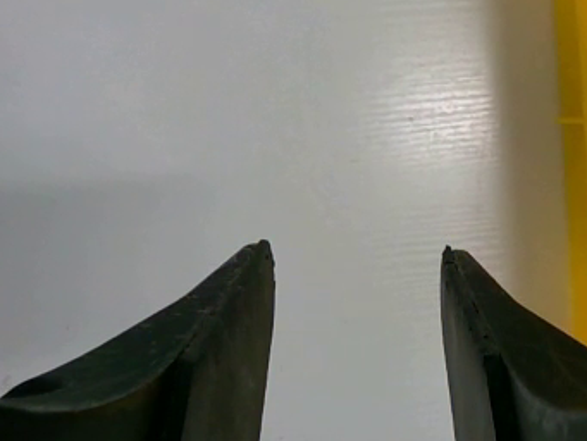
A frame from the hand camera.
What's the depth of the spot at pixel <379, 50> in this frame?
about 32.4 centimetres
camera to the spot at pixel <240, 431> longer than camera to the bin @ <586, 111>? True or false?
false
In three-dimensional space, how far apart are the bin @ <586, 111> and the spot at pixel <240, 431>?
about 23.2 centimetres
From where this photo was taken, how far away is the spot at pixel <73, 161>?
about 32.3 centimetres
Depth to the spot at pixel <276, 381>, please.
about 34.7 centimetres
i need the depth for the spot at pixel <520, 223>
about 34.3 centimetres
